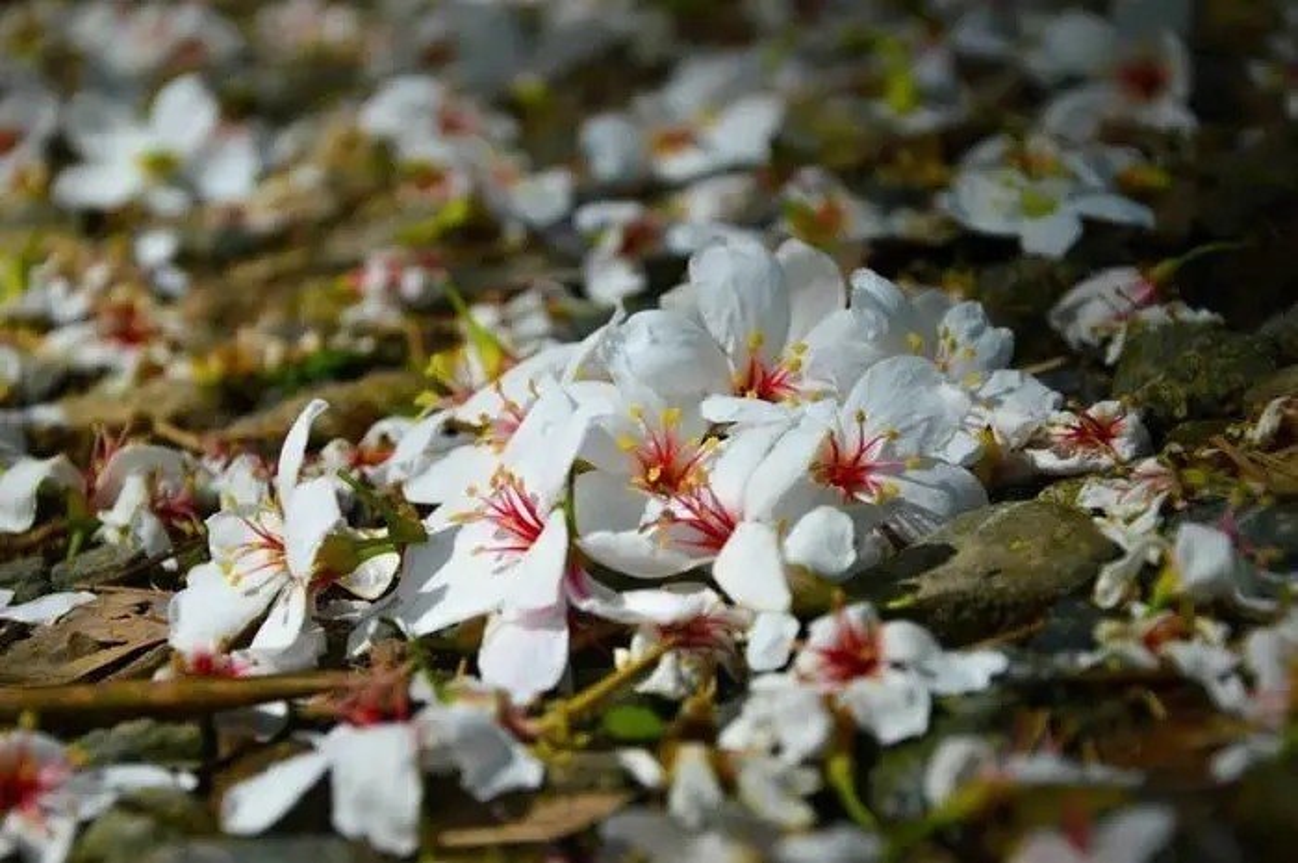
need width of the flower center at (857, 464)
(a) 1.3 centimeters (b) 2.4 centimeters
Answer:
a
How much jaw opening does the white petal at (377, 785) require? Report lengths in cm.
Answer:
1.2 centimeters
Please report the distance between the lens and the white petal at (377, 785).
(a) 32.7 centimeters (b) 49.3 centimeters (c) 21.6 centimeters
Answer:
a
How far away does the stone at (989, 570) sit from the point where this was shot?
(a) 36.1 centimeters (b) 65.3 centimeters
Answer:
a
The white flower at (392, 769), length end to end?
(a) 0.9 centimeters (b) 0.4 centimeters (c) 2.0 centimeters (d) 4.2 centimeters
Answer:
d
